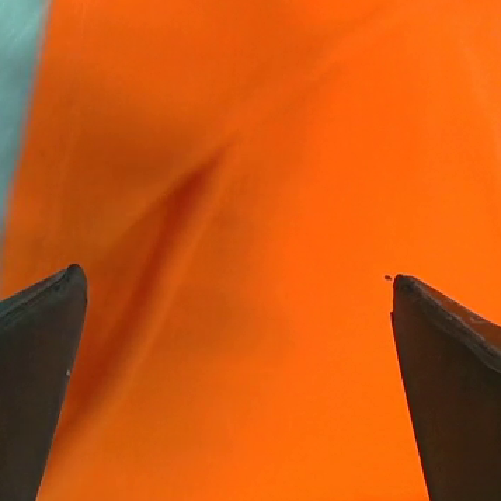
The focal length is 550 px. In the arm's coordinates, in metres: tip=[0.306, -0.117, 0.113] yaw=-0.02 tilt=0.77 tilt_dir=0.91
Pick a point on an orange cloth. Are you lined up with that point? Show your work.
Orange cloth: pixel (315, 89)
Where the gripper would land if lowered vertically: (131, 205)
Error right in the picture ≈ 0.088 m
Error up in the picture ≈ 0.045 m
Picture right, in the arm's axes = (cos(yaw), sin(yaw)) = (cos(-0.02), sin(-0.02)) = (1.000, -0.020)
Picture up, in the arm's axes = (-sin(yaw), cos(yaw)) = (0.020, 1.000)
Move = error right · picture right + error up · picture up = 0.088 · (1.000, -0.020) + 0.045 · (0.020, 1.000) = (0.089, 0.043) m
Goal = tip + move = (0.306, -0.117) + (0.089, 0.043) = (0.395, -0.074) m
Distance to move = √(0.089² + 0.043²) = 0.099 m
Lined up (within 0.02 m)? 0.099 ≥ 0.02, so no
